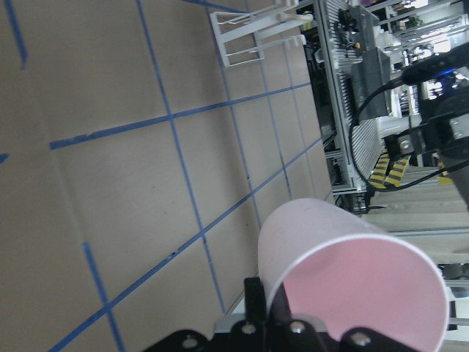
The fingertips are 39 cm off the table.
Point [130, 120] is 0 cm above the table.
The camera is 46 cm above the table.
